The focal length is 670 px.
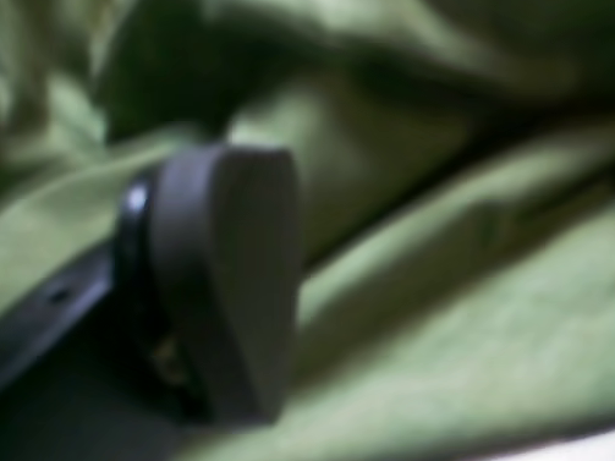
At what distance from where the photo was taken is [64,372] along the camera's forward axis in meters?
0.074

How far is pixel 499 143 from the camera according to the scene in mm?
205

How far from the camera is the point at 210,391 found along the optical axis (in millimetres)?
90

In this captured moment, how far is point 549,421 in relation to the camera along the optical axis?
0.155 m

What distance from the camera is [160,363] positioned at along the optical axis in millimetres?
87

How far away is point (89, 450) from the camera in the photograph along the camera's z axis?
77 millimetres

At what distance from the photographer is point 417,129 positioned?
0.672 ft

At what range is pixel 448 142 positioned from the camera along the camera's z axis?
205mm
